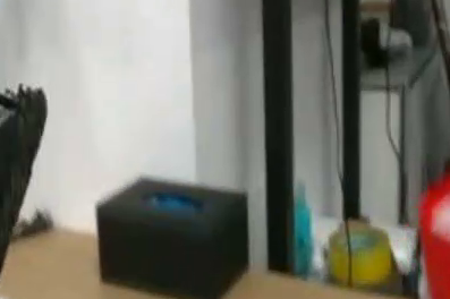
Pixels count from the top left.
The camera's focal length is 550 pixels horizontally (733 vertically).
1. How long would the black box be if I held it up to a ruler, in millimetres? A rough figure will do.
229 mm.
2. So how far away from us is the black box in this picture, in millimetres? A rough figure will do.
780 mm.
